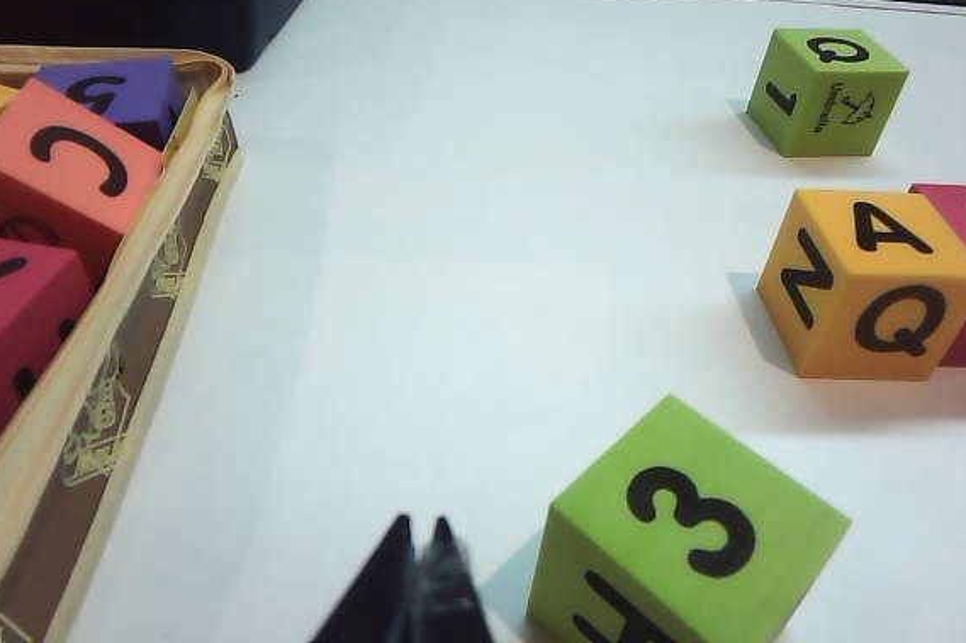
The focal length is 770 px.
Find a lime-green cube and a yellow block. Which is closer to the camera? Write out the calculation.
Lime-green cube: at (681, 540), depth ≈ 17.1 cm
Yellow block: at (871, 285), depth ≈ 25.6 cm
Depths: 17.1 < 25.6
Closer to the camera: lime-green cube
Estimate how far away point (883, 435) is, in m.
0.266
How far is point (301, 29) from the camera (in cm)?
48.6
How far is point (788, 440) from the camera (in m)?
0.260
